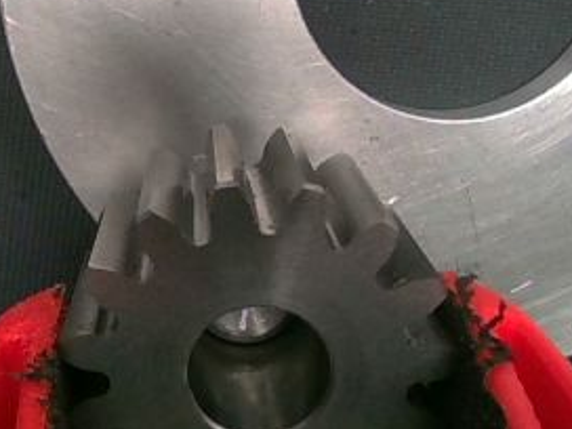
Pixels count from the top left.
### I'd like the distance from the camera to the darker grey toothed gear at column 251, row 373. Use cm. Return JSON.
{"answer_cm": 9.4}

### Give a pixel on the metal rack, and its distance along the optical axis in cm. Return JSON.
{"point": null, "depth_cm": null}

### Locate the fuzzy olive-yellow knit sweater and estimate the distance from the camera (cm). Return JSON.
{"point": null, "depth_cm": null}

